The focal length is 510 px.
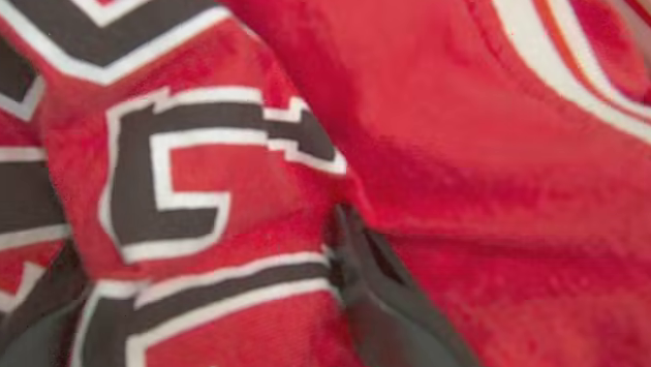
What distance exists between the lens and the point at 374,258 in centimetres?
9.2

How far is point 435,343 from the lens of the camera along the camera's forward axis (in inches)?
2.92

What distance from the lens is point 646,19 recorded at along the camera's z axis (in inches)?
6.77

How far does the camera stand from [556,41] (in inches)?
4.73

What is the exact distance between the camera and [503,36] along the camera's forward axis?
120 millimetres

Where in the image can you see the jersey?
[483, 199]

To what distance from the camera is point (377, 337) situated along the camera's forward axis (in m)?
0.083
